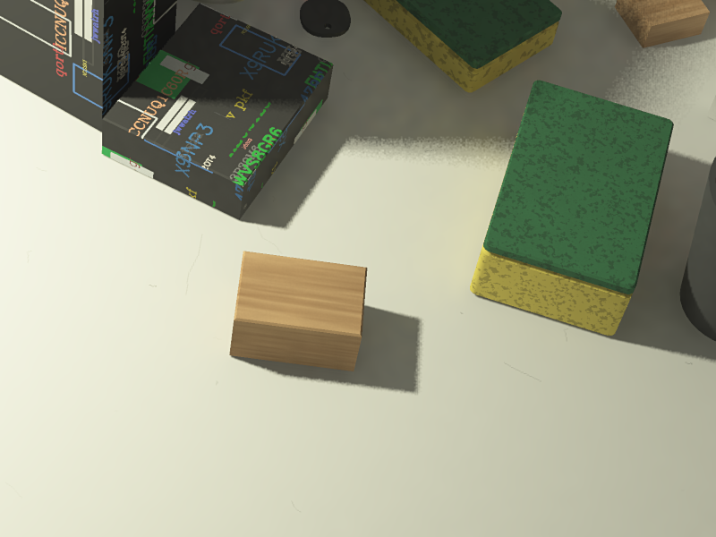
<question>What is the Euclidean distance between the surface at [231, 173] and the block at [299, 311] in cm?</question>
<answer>About 8.4 cm apart.</answer>
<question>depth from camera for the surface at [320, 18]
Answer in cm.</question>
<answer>That's 88.5 cm.</answer>
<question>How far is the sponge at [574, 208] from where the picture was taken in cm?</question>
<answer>It's 78.0 cm away.</answer>
